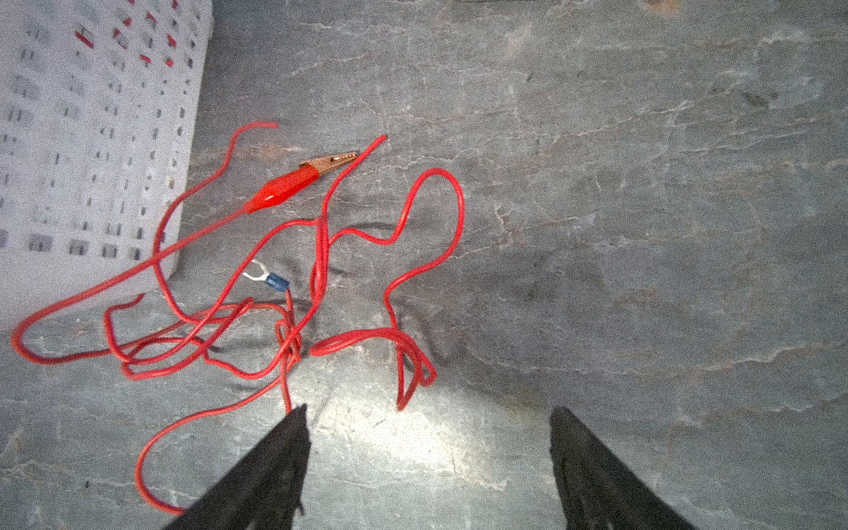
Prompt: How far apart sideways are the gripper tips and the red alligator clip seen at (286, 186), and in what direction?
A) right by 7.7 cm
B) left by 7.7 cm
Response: B

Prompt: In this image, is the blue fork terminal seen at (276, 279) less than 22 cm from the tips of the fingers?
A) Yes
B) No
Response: A

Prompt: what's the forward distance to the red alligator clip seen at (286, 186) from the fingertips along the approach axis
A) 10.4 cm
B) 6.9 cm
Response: A

